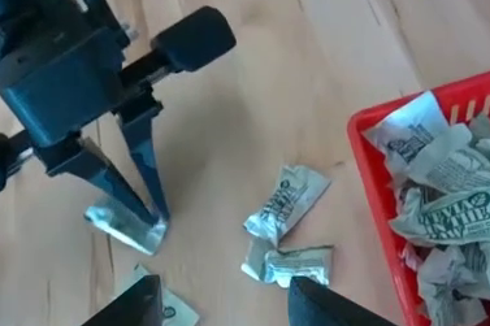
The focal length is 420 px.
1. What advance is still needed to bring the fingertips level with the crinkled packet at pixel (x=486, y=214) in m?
about 0.069 m
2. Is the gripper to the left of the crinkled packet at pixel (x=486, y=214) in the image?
yes
